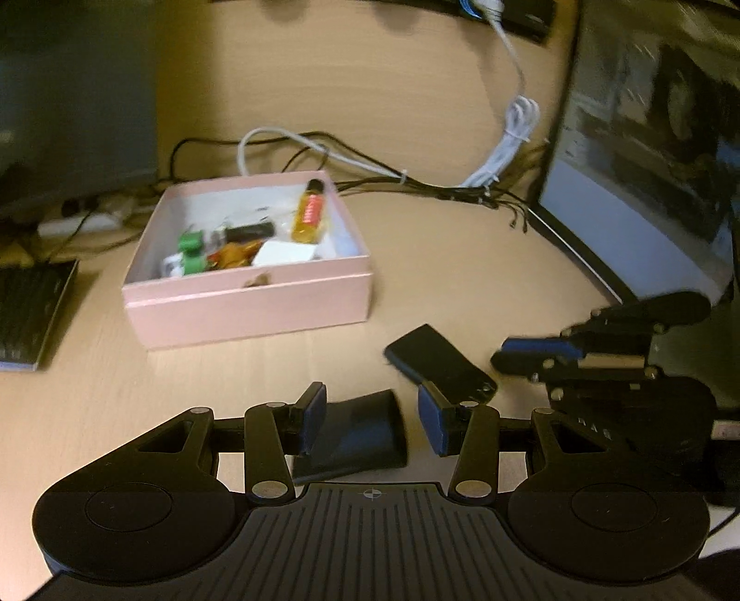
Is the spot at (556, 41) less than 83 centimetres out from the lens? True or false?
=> True
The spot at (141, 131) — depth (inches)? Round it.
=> 11 inches
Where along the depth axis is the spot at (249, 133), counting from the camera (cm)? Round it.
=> 39 centimetres
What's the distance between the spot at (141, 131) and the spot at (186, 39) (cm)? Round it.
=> 18 centimetres
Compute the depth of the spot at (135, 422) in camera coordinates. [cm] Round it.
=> 20 centimetres
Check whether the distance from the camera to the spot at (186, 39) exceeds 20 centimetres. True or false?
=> True
